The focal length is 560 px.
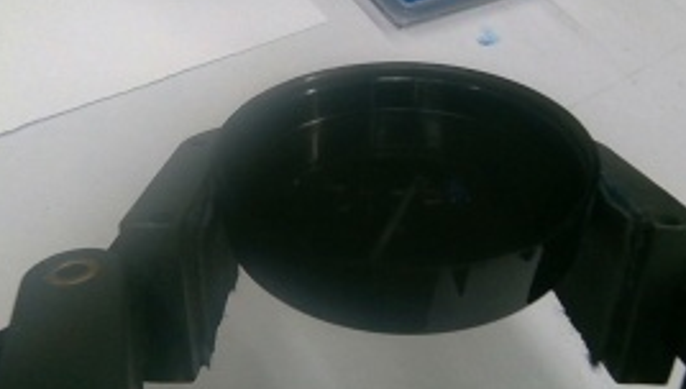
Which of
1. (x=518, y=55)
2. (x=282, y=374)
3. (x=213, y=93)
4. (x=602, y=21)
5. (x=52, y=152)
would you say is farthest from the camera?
(x=602, y=21)

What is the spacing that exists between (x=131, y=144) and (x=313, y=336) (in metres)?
0.084

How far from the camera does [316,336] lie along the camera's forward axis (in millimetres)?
154

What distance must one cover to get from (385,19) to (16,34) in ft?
0.463

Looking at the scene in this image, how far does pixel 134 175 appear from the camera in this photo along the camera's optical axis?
171 millimetres

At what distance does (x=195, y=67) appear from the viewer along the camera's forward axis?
0.199 metres

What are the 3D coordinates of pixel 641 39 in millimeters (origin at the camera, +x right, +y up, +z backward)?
(143, 74, -260)

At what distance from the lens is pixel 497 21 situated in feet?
0.811

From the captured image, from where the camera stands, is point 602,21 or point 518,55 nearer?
point 518,55

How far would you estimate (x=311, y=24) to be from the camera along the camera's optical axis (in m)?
0.223

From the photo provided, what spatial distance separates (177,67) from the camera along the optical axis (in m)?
0.197

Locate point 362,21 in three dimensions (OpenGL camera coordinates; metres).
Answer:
(0.008, 0.073, -0.230)

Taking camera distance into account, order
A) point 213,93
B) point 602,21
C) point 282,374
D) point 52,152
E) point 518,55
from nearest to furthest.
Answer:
point 282,374 → point 52,152 → point 213,93 → point 518,55 → point 602,21

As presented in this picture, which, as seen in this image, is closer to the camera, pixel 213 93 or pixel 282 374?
pixel 282 374

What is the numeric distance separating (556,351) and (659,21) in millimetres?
196

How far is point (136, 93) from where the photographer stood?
7.39 inches

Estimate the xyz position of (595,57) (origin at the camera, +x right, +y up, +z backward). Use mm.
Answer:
(113, 62, -246)

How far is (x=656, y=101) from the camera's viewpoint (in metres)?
0.236

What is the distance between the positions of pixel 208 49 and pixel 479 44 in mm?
114

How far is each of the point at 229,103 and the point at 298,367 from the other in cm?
9.3

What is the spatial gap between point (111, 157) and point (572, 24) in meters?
0.211

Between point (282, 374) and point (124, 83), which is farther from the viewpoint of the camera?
point (124, 83)

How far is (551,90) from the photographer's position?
0.228 meters
